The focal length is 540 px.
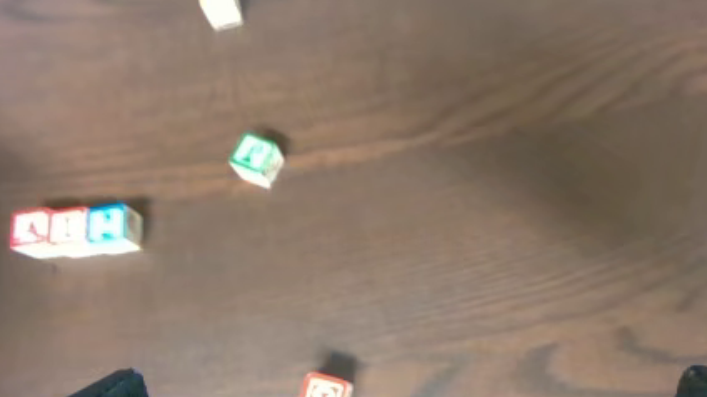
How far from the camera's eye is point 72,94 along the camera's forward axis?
1.741 feet

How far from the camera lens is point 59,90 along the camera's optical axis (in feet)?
1.75

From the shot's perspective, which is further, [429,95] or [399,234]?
[429,95]

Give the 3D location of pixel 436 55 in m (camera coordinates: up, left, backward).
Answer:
(0.132, -0.077, -0.498)

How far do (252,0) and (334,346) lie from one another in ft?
1.12

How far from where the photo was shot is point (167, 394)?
421 millimetres

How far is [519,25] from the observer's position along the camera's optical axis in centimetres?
49.8

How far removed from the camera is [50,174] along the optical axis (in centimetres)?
50.3

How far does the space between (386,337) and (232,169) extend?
0.20 m

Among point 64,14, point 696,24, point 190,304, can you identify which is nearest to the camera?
point 190,304

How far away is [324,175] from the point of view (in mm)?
469

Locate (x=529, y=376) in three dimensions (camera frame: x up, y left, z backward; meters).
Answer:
(-0.133, -0.132, -0.390)

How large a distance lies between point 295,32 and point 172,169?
172 millimetres

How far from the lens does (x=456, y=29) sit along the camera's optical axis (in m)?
0.51

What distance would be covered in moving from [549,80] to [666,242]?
17.2 cm

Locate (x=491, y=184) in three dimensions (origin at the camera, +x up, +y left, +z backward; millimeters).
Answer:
(12, -116, -447)

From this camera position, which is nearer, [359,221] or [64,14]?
[359,221]

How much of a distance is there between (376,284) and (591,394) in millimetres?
181

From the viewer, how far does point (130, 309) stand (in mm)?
448

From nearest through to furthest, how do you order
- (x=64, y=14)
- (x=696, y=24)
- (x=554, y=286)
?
(x=554, y=286)
(x=696, y=24)
(x=64, y=14)

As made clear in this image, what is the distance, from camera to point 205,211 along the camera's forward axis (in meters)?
0.47

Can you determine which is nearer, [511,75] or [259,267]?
[259,267]

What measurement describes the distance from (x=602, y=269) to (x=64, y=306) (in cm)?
43.3
